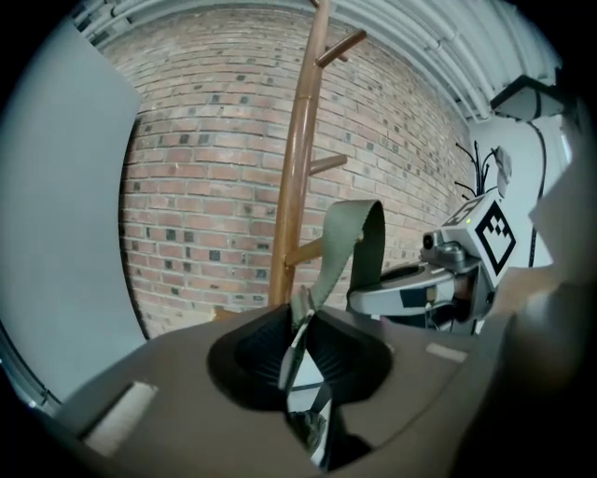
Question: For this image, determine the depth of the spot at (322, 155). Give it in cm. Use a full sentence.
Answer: The z-distance from the camera to the spot at (322, 155) is 47.8 cm.

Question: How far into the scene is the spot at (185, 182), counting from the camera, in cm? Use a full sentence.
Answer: In camera coordinates, the spot at (185, 182) has a depth of 39.4 cm.

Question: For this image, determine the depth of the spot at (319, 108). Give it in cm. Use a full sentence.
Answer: The z-distance from the camera to the spot at (319, 108) is 43.5 cm.

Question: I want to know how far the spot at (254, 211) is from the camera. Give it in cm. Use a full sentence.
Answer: From where the picture was taken, the spot at (254, 211) is about 47.0 cm away.

